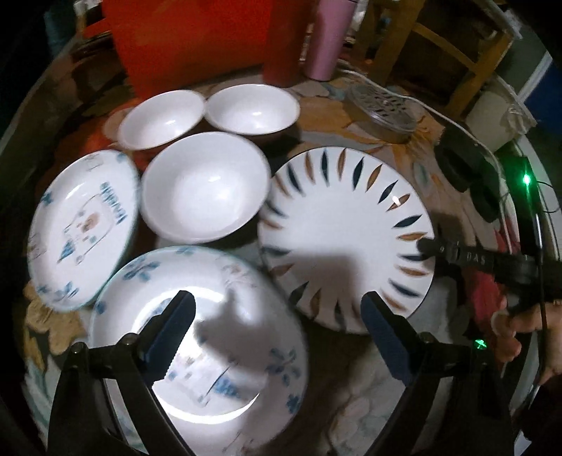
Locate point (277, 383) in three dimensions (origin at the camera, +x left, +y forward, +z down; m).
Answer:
(0.003, 0.149, 0.123)

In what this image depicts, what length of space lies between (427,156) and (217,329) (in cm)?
41.7

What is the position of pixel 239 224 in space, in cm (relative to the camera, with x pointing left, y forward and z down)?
(3.0, 15.8, -0.7)

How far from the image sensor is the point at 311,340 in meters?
0.181

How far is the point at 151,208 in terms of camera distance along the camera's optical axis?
156 mm

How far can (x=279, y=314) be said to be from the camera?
0.523 ft

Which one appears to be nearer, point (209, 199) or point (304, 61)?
point (209, 199)

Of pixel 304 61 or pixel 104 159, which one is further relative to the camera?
pixel 304 61

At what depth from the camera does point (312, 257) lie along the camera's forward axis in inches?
8.14

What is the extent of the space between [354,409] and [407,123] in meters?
0.402

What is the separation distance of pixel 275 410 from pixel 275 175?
0.214 meters

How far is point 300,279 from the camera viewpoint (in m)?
0.190

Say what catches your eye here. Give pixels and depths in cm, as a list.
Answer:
- bear plate [200, 333]: 16.2 cm
- leaf-patterned plate [346, 232]: 22.3 cm

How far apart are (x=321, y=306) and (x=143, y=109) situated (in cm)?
31.0

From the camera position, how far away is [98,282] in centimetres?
15.6

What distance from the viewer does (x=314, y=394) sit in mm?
160

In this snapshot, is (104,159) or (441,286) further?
(441,286)

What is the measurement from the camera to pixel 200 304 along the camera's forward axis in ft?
0.557
